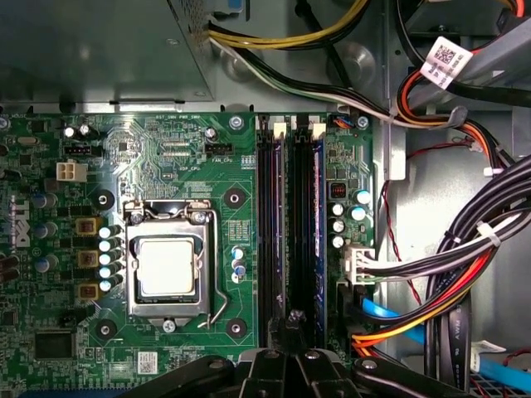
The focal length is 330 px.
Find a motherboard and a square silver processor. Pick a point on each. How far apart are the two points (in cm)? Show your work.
Motherboard: at (164, 232), depth: about 18.3 cm
Square silver processor: at (167, 273), depth: about 18.3 cm
Difference across the image: about 2.3 cm
Depth difference = 18.3 - 18.3 = 0.0 cm
Distance = sqrt(difference across the image^2 + depth difference^2) = sqrt(2.3^2 + 0.0^2) = 2.3 cm
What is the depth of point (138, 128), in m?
0.187
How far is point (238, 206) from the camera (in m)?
0.189
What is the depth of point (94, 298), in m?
0.180
